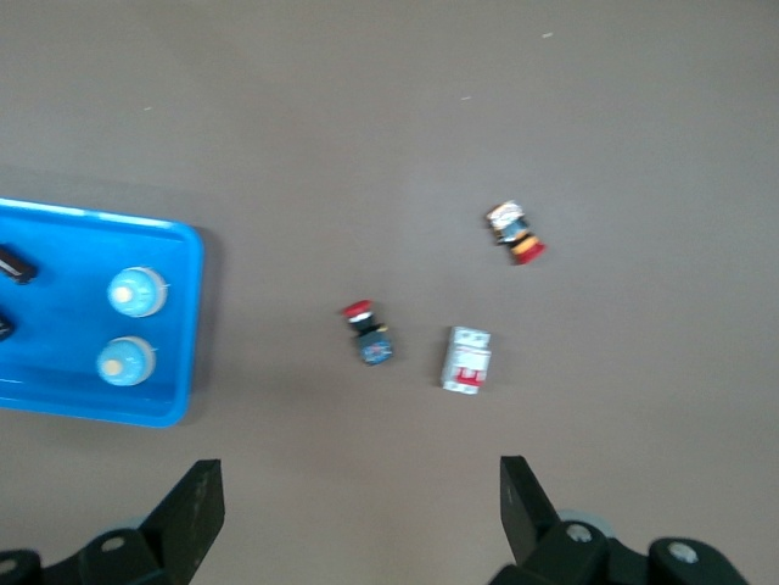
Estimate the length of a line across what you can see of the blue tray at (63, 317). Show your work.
Actual span ~ 26.1 cm
Opposite edges: (79, 416), (105, 212)
Span in pixels = sqrt((105 - 79)**2 + (416 - 212)**2) = 206 px
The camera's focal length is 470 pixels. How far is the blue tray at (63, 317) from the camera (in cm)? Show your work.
Depth = focal length * actual span / span in pixels = 470 * 26.1 / 206 = 59.5 cm
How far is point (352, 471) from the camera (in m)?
0.633
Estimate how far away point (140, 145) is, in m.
0.597
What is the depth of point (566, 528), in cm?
10.7
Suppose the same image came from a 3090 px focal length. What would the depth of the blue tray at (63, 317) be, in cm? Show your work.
Depth = focal length * actual span / span in pixels = 3090 * 26.1 / 206 = 391.5 cm
